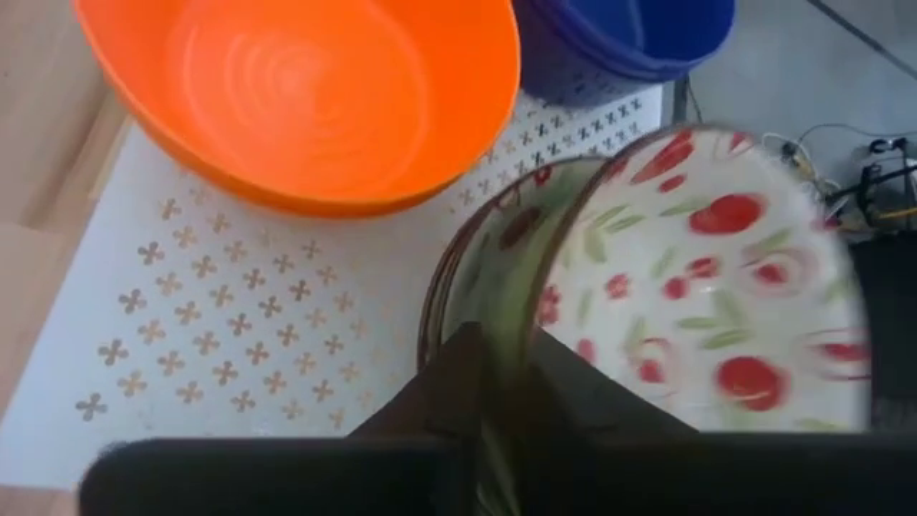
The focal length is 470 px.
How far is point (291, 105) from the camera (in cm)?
15.5
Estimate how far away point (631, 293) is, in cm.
15.8
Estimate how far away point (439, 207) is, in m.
0.188
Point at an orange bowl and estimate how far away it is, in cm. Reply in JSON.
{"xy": [325, 102], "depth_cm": 16.1}
